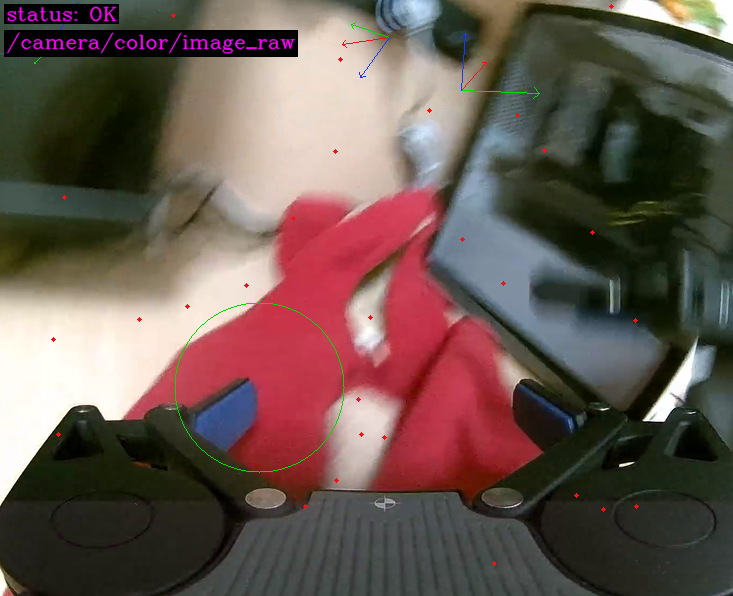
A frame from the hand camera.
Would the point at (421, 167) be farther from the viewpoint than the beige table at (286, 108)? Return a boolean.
true
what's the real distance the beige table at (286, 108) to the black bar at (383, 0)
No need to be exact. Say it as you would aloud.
seventeen centimetres
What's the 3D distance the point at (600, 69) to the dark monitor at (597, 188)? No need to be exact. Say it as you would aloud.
thirteen centimetres
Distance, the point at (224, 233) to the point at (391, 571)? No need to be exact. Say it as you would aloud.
thirty-nine centimetres
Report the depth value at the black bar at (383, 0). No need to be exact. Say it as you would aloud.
thirty-six centimetres
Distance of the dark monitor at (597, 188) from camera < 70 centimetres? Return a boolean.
true
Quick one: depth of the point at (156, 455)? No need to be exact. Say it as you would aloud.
eight centimetres
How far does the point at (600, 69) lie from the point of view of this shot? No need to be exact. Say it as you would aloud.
thirty-one centimetres
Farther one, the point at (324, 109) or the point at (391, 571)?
the point at (324, 109)
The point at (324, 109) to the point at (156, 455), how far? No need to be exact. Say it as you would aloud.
forty-two centimetres
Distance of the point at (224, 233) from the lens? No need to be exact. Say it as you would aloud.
thirty-nine centimetres
